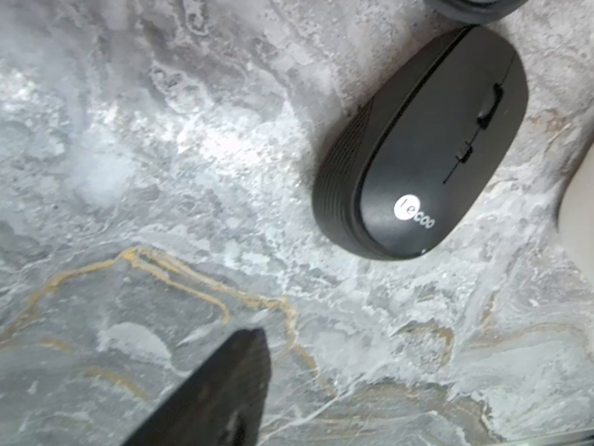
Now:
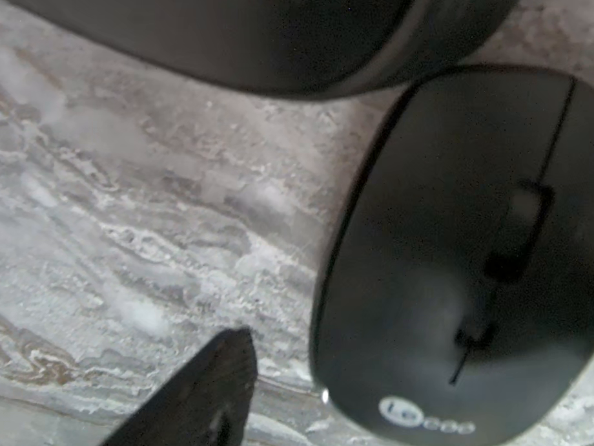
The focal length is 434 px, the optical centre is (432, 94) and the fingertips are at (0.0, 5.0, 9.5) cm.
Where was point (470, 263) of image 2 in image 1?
[471, 117]
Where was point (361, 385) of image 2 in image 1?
[392, 188]
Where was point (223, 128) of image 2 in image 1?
[327, 18]
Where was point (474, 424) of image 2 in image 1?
[435, 220]
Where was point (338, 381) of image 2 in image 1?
[376, 185]
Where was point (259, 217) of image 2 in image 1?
[303, 91]
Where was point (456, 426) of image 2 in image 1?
[427, 220]
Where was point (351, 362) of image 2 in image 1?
[392, 170]
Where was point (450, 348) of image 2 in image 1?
[450, 160]
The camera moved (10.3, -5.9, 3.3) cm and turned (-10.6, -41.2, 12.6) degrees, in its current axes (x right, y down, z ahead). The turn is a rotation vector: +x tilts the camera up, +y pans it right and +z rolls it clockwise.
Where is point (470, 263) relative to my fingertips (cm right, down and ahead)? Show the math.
In image 1: (471, 117)
Lens distortion: small
Without the rotation = (471, 117) rotated by (10.6, 41.2, -12.6) degrees = (883, -35)
Disparity in x = 883 - 470 = 413 px
Pixels from centre = 883 - 432 = 451 px
Depth = (focal length · move right - pixels from centre · move ahead) / disparity = (434 · 10.3 - 451 · 3.3) / 413 = (4470.2 - 1488.3) / 413 = 2981.9 / 413 = 7.2 cm
Right of the camera ≈ 0.6 cm
Down from the camera ≈ 2.6 cm
From the fingertips = (right, down, depth) - fingertips = (0.6, 2.6, 7.2) - (0.0, 5.0, 9.5) = (0.6, -2.4, -2.3) cm
Between the fingers? no
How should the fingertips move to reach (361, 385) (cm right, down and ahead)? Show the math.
In image 1: (392, 188)
Lens distortion: small
Without the rotation = (392, 188) rotated by (10.6, 41.2, -12.6) degrees = (760, 83)
Disparity in x = 760 - 361 = 399 px
Pixels from centre = 760 - 432 = 328 px
Depth = (focal length · move right - pixels from centre · move ahead) / disparity = (434 · 10.3 - 328 · 3.3) / 399 = (4470.2 - 1082.4) / 399 = 3387.8 / 399 = 8.5 cm
Right of the camera ≈ -1.4 cm
Down from the camera ≈ 5.3 cm
From the fingertips = (right, down, depth) - fingertips = (-1.4, 5.3, 8.5) - (0.0, 5.0, 9.5) = (-1.4, 0.3, -1.0) cm
Between the fingers? yes
